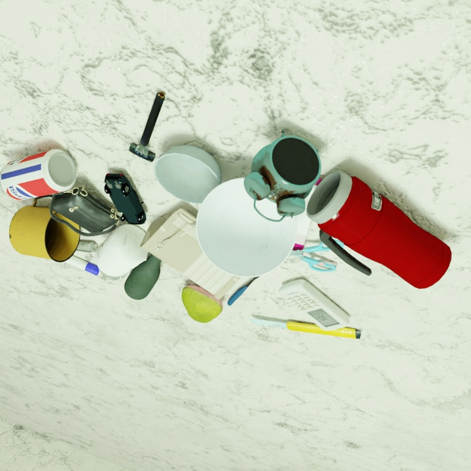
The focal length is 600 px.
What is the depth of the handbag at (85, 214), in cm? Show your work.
Edge pixels: (55, 194), (109, 232)
True span ≈ 11.7 cm
Span in pixels = √((109 - 55)² + (232 - 194)²) = 66 px
Depth = focal length × true span / span in pixels = 600 × 11.7 / 66 = 106.4 cm
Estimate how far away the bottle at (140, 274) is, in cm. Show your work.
Edge pixels: (155, 257), (130, 298)
True span ≈ 9.3 cm
Span in pixels = √((155 - 130)² + (298 - 257)²) = 48 px
Depth = focal length × true span / span in pixels = 600 × 9.3 / 48 = 116.2 cm
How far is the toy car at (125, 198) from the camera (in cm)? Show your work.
Edge pixels: (109, 173), (141, 224)
True span ≈ 10.3 cm
Span in pixels = √((141 - 109)² + (224 - 173)²) = 60 px
Depth = focal length × true span / span in pixels = 600 × 10.3 / 60 = 103.0 cm
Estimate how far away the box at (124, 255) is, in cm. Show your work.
Edge pixels: (99, 270), (145, 232)
True span ≈ 11.3 cm
Span in pixels = √((145 - 99)² + (270 - 232)²) = 60 px
Depth = focal length × true span / span in pixels = 600 × 11.3 / 60 = 113.0 cm
